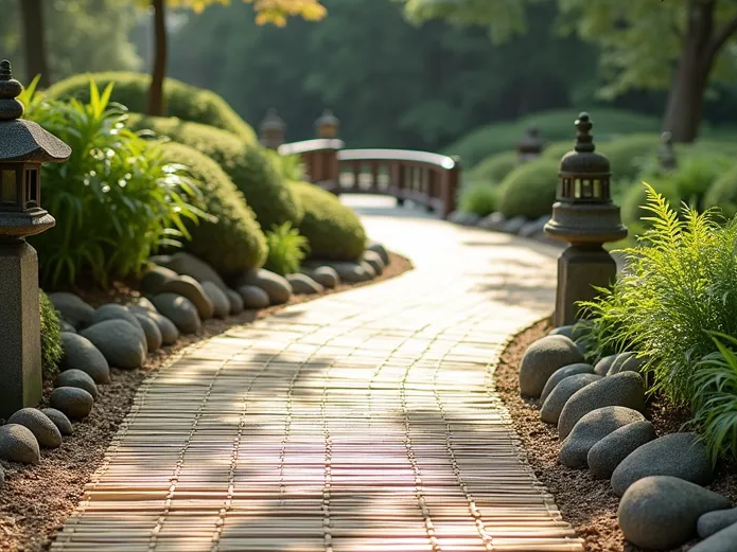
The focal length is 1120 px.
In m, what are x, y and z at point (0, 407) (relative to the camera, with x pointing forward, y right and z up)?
(5.26, -1.73, -0.62)

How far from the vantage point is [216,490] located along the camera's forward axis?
4487mm

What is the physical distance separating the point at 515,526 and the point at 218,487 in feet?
3.92

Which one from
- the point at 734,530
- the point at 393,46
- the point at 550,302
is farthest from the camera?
the point at 393,46

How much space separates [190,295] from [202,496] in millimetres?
3522

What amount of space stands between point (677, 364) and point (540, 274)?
6.21 meters

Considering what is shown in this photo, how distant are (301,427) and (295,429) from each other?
0.05m

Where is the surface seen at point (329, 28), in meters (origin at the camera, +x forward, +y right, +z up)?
(37.76, -1.34, 8.45)

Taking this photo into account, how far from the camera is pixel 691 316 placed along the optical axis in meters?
4.75

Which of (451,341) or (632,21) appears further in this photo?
(632,21)

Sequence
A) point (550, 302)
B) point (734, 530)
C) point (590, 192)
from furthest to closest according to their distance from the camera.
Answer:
point (550, 302) > point (590, 192) > point (734, 530)

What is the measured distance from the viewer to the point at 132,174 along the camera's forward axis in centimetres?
772

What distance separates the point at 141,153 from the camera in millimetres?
8015

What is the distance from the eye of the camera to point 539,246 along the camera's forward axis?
1328cm

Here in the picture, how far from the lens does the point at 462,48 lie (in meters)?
36.7

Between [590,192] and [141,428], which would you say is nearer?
[141,428]

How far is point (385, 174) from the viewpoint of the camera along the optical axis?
29743 mm

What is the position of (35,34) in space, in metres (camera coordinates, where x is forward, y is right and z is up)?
(14.98, -4.51, 3.28)

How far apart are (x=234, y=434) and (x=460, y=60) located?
35257mm

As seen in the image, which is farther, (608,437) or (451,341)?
(451,341)

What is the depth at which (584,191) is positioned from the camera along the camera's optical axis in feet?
23.3

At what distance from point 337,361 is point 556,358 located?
1.41 meters

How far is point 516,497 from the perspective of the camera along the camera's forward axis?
452 cm
